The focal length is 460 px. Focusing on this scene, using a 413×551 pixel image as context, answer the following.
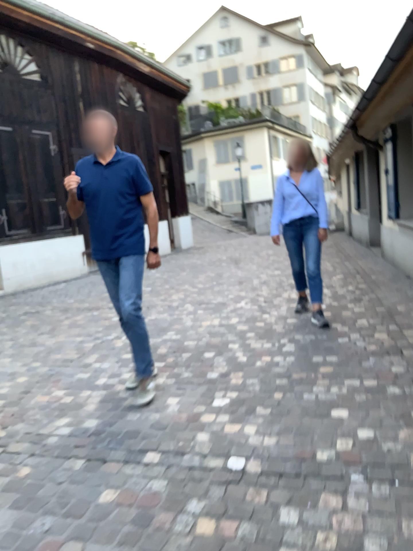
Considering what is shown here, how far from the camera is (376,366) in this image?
3.05 meters

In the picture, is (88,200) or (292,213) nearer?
(88,200)

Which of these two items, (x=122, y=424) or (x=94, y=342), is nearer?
(x=122, y=424)

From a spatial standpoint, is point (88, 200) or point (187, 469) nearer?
point (187, 469)

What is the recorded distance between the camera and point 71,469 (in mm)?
2264

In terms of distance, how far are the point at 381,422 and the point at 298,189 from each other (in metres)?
2.38

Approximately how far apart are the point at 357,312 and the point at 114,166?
268cm

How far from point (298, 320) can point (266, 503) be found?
2585 mm

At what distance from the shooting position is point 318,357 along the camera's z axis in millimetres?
3355

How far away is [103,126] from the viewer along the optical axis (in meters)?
2.89

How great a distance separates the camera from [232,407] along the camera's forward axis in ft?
8.95

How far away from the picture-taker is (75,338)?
456cm

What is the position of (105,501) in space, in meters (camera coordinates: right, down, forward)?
(-0.43, 1.00, 2.01)

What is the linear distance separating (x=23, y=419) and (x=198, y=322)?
2119 millimetres

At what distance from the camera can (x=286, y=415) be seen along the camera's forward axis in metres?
2.55

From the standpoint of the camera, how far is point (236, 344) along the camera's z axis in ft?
12.7

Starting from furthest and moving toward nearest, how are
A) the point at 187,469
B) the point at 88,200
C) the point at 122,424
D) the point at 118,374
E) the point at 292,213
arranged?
the point at 292,213
the point at 118,374
the point at 88,200
the point at 122,424
the point at 187,469

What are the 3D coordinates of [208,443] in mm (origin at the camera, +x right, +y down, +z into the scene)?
(16, 884, 2355)

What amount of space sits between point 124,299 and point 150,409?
2.45 ft

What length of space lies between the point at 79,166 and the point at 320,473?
7.59ft

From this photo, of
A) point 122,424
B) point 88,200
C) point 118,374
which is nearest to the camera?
point 122,424

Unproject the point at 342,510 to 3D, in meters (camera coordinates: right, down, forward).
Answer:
(0.53, 0.93, 1.79)

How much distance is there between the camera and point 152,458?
2.28 metres
